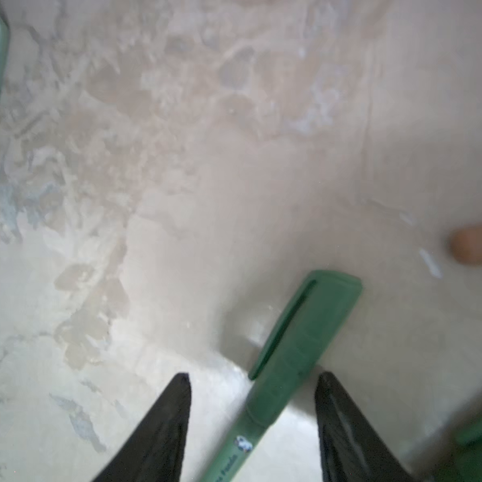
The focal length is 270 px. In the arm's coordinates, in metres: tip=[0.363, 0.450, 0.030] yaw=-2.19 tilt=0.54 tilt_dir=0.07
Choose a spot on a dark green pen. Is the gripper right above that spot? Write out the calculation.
Dark green pen: pixel (248, 442)
Where the gripper would land: (256, 383)
Error right in the picture ~ -0.004 m
Error up in the picture ~ -0.024 m
Picture right, in the arm's axes = (cos(yaw), sin(yaw)) = (cos(-2.19), sin(-2.19)) = (-0.580, -0.814)
Picture up, in the arm's axes = (-sin(yaw), cos(yaw)) = (0.814, -0.580)
Move = error right * picture right + error up * picture up = -0.004 * (-0.580, -0.814) + (-0.024) * (0.814, -0.580) = (-0.017, 0.017) m
Target = tip + move = (0.363, 0.450) + (-0.017, 0.017) = (0.346, 0.467) m
Length of the move = sqrt((-0.017)**2 + 0.017**2) = 0.024 m
Lined up (within 0.02 m)? 0.024 >= 0.02, so no
